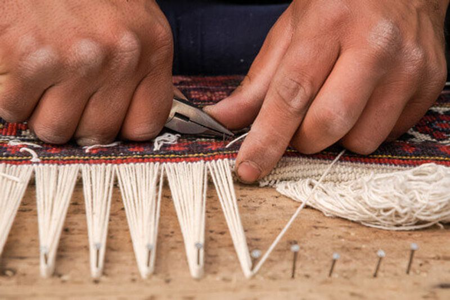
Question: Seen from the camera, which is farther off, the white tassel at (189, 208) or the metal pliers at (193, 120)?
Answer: the metal pliers

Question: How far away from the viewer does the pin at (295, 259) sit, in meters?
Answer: 0.317 m

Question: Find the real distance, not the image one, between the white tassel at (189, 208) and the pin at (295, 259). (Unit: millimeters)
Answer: 65 mm

